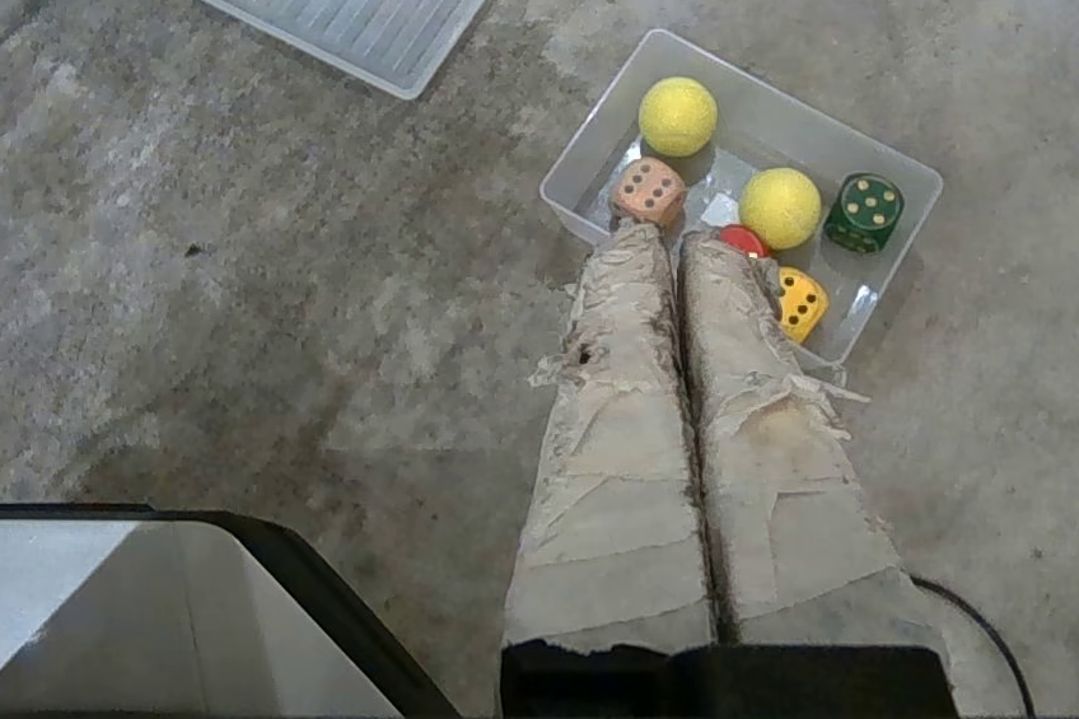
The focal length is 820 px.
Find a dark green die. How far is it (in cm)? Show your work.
Location: (867, 210)
Edge pixels: (849, 248), (880, 178)
Apparent size = sqrt((880 - 849)^2 + (248 - 178)^2) = 77 px
True size: about 5.9 cm
Depth = focal length * true size / apparent size = 820 * 5.9 / 77 = 62.8 cm
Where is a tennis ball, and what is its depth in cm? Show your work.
Location: (680, 106)
Edge pixels: (678, 76), (678, 157)
Apparent size = 157 - 76 = 81 px
True size: about 6.4 cm
Depth = focal length * true size / apparent size = 820 * 6.4 / 81 = 64.8 cm
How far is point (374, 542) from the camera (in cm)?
63.2
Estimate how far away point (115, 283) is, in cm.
70.2
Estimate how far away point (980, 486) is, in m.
0.622
